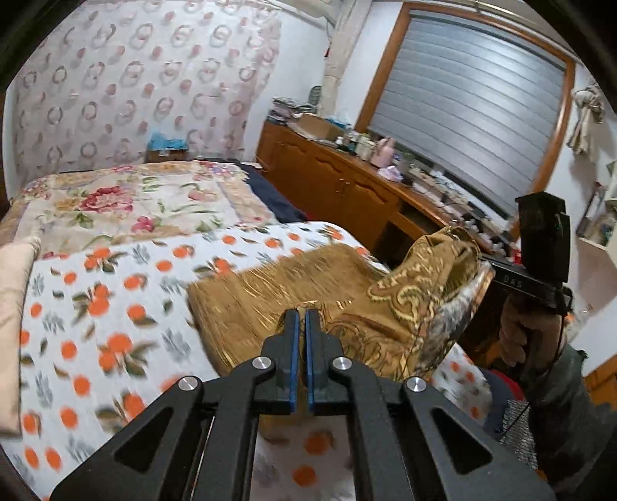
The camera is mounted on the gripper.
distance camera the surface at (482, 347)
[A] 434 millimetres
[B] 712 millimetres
[B]
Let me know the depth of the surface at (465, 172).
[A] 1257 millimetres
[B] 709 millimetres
[A]
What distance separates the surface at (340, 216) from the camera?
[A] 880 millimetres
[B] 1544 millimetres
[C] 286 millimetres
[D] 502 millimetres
[B]
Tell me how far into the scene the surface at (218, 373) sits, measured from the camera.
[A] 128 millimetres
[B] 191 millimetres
[B]
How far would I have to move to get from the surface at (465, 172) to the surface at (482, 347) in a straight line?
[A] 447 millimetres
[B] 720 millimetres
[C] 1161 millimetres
[C]
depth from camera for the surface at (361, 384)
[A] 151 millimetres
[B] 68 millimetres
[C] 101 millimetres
[B]
